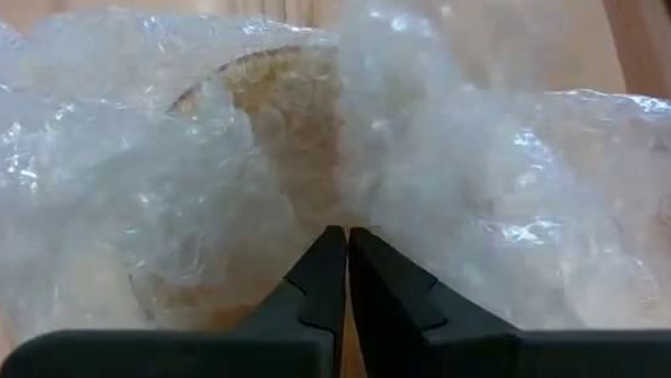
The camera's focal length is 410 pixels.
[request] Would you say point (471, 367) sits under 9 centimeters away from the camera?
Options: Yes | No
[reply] Yes
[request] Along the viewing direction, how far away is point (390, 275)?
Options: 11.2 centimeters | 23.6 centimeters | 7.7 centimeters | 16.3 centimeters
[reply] 7.7 centimeters
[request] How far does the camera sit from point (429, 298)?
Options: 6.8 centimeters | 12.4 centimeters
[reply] 6.8 centimeters
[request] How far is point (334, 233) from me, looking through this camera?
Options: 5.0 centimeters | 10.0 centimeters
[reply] 10.0 centimeters
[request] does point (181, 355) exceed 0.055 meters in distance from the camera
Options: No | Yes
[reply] No
